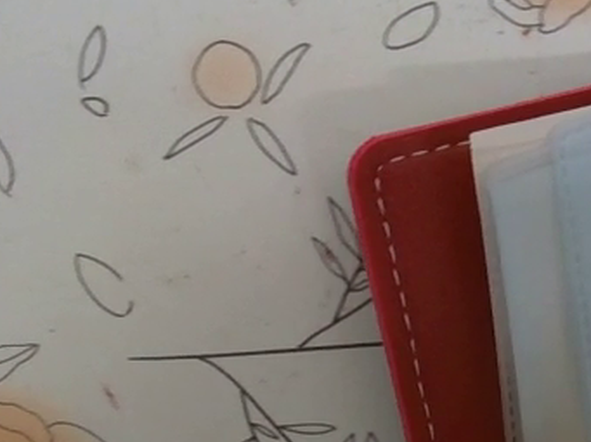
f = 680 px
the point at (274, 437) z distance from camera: 9.6 centimetres
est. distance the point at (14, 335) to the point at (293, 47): 5.7 centimetres
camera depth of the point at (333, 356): 9.5 centimetres
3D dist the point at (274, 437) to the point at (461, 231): 3.9 centimetres
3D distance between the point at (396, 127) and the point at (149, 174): 3.5 centimetres
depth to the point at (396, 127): 9.5 centimetres
